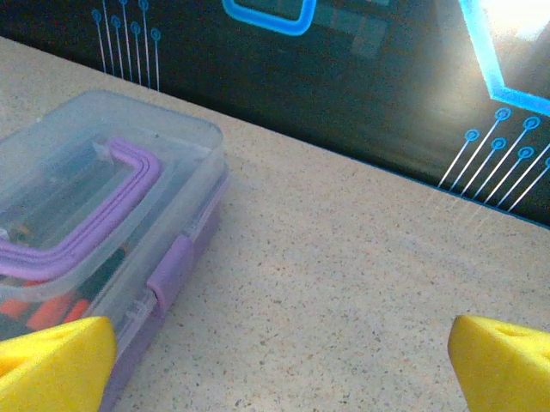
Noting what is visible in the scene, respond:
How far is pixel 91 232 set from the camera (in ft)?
0.721

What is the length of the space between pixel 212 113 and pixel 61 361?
521 mm

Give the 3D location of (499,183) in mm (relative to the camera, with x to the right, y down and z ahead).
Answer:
(333, -39, 497)

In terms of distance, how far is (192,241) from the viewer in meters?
0.279

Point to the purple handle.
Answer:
(103,219)

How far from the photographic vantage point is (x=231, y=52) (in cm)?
51.3

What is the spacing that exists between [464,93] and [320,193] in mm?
232

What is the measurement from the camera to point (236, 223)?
38.9 centimetres

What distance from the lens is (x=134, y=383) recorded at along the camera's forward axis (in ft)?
0.843

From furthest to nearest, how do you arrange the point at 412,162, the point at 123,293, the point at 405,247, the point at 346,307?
the point at 412,162
the point at 405,247
the point at 346,307
the point at 123,293

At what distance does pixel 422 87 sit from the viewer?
454mm

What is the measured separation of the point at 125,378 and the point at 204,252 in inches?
5.34

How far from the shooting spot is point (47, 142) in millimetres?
264

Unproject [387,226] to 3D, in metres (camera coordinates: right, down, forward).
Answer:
(0.143, 0.022, 0.433)

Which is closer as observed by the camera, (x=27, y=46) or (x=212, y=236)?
(x=212, y=236)

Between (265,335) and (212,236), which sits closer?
(265,335)

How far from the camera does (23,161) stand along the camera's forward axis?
249 mm

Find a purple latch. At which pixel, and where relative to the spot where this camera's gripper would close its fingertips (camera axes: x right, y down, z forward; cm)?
(172, 261), offset (-8.0, 0.5, 16.2)

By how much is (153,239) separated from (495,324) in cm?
22.6
